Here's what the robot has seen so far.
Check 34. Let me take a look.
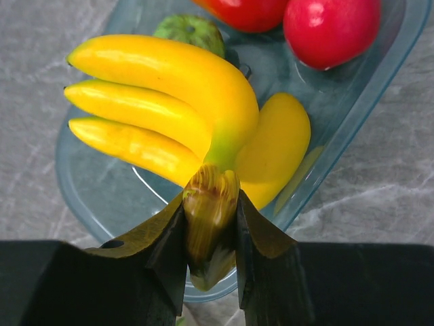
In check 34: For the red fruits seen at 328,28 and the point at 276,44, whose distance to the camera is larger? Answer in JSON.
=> {"result": "point at 276,44"}
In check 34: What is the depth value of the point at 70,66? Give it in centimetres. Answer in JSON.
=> {"result_cm": 42.4}
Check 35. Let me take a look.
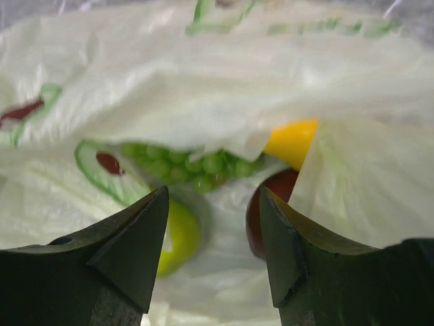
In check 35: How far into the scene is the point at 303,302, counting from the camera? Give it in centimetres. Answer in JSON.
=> {"result_cm": 7.3}
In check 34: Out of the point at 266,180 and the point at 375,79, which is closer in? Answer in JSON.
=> {"result": "point at 375,79"}
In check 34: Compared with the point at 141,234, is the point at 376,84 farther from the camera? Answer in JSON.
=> {"result": true}
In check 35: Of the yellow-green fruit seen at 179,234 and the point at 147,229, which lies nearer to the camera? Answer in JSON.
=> {"result": "point at 147,229"}
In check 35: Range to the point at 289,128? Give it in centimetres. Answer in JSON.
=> {"result_cm": 19.5}
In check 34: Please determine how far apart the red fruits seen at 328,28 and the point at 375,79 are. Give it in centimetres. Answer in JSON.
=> {"result_cm": 5.4}
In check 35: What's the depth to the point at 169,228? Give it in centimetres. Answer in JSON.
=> {"result_cm": 23.5}
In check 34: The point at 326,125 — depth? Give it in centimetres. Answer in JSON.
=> {"result_cm": 27.0}
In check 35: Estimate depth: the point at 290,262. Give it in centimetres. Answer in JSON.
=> {"result_cm": 8.2}
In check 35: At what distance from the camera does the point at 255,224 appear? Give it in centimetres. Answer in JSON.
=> {"result_cm": 22.4}
